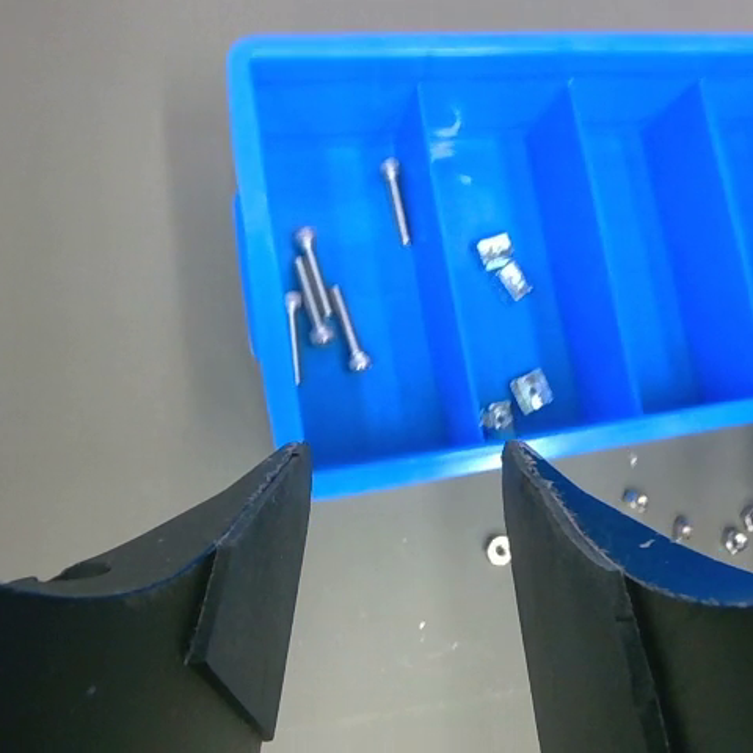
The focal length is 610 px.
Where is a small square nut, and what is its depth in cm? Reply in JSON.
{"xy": [494, 250], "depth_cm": 35.1}
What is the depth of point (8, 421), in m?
0.297
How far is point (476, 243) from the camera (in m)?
0.358
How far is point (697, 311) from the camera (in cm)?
36.4
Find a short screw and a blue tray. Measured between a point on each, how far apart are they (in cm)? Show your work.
Short screw: pixel (358, 361), depth ≈ 32.3 cm
Blue tray: pixel (691, 195), depth ≈ 35.7 cm
Offset in the image plane ≈ 21.6 cm
Depth offset = 35.7 − 32.3 = 3.4 cm
Distance = √(offset in the image plane² + depth offset²) = √(21.6² + 3.4²) = 21.9 cm
